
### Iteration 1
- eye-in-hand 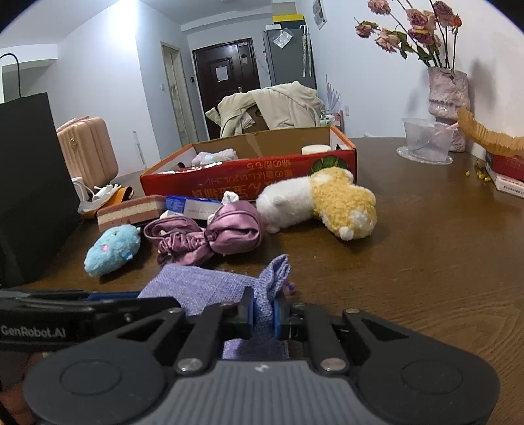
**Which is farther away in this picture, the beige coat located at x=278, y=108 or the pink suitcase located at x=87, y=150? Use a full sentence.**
From the camera's viewpoint, the farther of the beige coat located at x=278, y=108 and the pink suitcase located at x=87, y=150 is the beige coat.

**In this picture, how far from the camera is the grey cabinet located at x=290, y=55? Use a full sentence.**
The range from the camera to the grey cabinet located at x=290, y=55 is 236.3 centimetres.

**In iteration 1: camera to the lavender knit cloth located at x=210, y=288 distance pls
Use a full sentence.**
The scene depth at the lavender knit cloth located at x=210, y=288 is 16.3 centimetres.

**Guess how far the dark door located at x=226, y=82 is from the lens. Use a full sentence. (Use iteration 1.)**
The camera is separated from the dark door located at x=226, y=82 by 397.1 centimetres.


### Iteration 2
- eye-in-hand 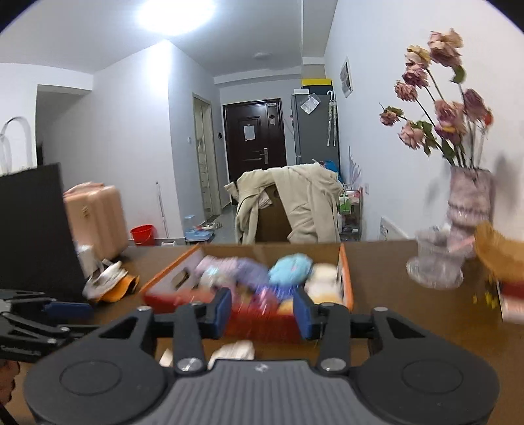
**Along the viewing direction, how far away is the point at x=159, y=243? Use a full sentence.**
The depth of the point at x=159, y=243 is 299.0 centimetres.

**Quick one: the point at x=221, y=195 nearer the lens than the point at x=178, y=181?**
no

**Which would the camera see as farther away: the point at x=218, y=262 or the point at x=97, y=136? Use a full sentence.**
When the point at x=218, y=262 and the point at x=97, y=136 are compared by camera distance, the farther is the point at x=97, y=136.

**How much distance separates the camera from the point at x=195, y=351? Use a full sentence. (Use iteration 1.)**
The point at x=195, y=351 lies at roughly 6.2 centimetres from the camera.

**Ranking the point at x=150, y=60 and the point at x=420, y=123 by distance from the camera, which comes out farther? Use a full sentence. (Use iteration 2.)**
From the camera's viewpoint, the farther of the point at x=150, y=60 and the point at x=420, y=123 is the point at x=150, y=60.

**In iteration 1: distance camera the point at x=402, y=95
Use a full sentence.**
The camera is separated from the point at x=402, y=95 by 80.6 centimetres.

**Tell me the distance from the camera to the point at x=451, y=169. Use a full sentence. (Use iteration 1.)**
From where the picture was taken, the point at x=451, y=169 is about 38.5 centimetres away.

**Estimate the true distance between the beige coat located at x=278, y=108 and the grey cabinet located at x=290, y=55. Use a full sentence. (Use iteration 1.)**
As the crow flies, the beige coat located at x=278, y=108 to the grey cabinet located at x=290, y=55 is 205.3 centimetres.

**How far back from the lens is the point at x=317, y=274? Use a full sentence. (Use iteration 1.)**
The z-distance from the camera to the point at x=317, y=274 is 21.5 centimetres.

